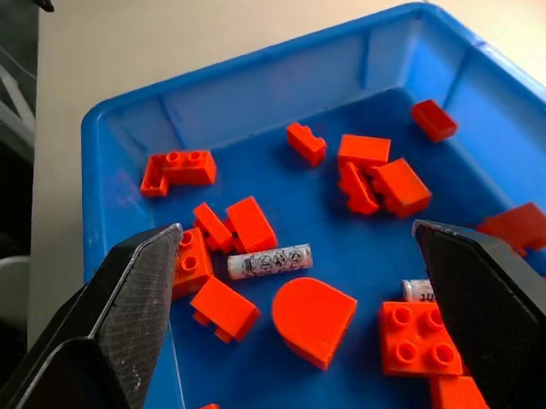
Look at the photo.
The range from the camera to the point at column 441, row 247 is 8.5 cm.
The estimated depth of the point at column 519, row 277 from the camera is 6.3 cm.
From the viewpoint of this photo, the point at column 423, row 366 is 14.2 cm away.
Of the point at column 455, row 299 and the point at column 499, row 138, the camera is closer to the point at column 455, row 299.
Of the point at column 385, row 311 and the point at column 275, row 215, the lower depth value goes to the point at column 385, row 311.
The segment joining the point at column 275, row 215 and the point at column 385, row 311 has a length of 8.7 cm.
The point at column 423, row 366 and the point at column 455, row 299 sit about 8.0 cm from each other.
